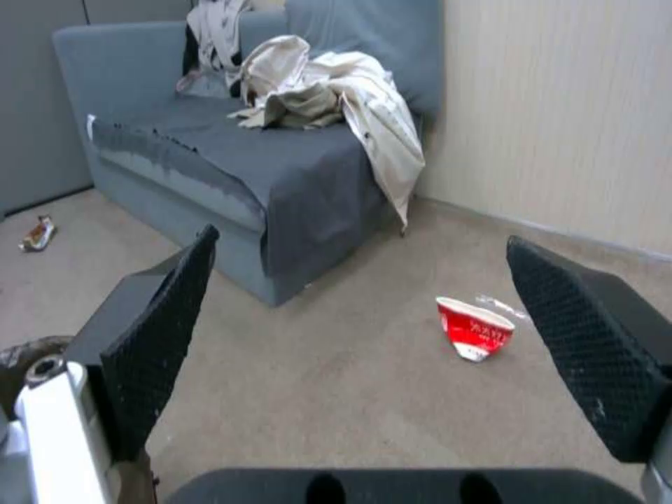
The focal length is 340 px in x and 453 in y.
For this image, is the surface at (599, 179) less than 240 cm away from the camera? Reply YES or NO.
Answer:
YES
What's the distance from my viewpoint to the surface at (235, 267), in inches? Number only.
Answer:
37.6
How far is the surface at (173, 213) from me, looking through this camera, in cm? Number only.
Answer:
113.8
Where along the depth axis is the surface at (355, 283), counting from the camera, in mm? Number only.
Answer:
965
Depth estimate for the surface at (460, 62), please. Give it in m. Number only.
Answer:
1.147
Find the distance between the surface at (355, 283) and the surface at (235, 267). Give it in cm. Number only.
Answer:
33.5
